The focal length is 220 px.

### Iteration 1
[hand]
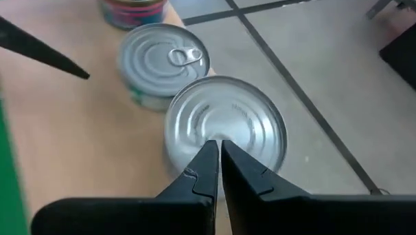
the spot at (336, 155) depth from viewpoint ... 1.456 meters
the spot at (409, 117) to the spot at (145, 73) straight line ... 2.248 meters
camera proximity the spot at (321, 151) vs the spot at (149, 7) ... The spot at (149, 7)

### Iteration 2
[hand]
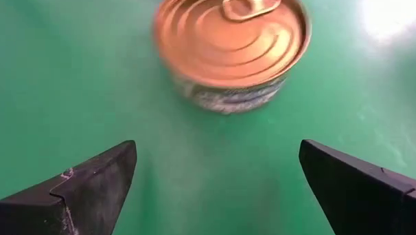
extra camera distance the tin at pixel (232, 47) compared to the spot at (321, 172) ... 0.024 meters
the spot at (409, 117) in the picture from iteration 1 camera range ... 1.747 meters
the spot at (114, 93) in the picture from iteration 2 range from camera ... 0.150 meters
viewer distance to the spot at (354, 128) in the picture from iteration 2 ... 0.133 meters
